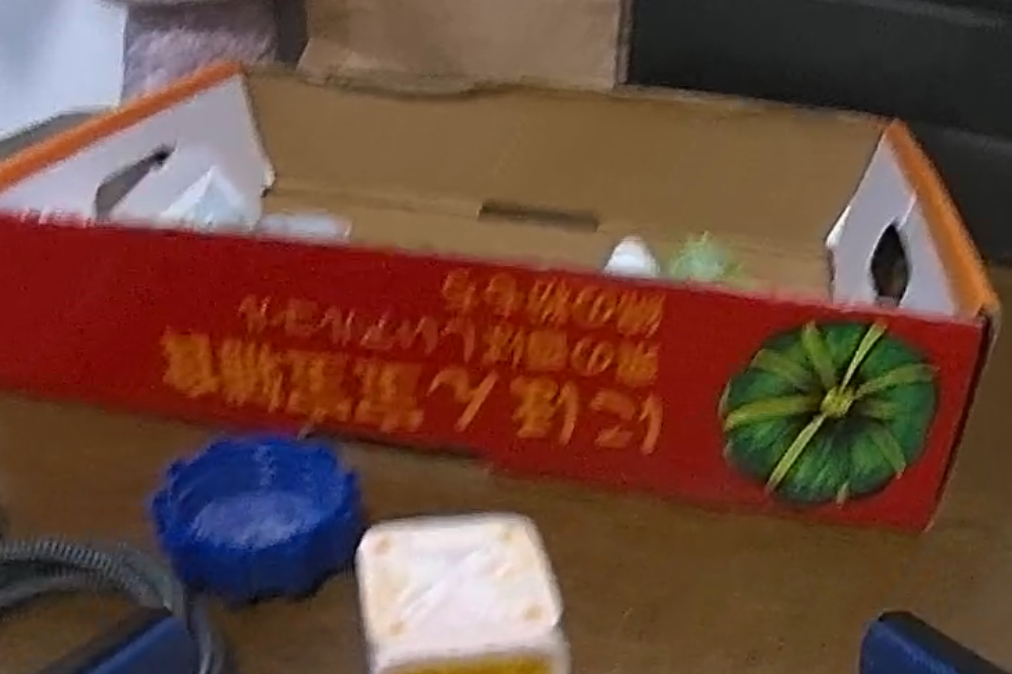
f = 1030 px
Which way could the blue ribbed cap at 258,513 slide in the image and risk hitting the white cube charger, left or right? Answer in JSON.
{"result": "right"}
Looking from the camera, on which side of the blue ribbed cap at 258,513 would you find the white cube charger, left or right? Answer in JSON.
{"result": "right"}
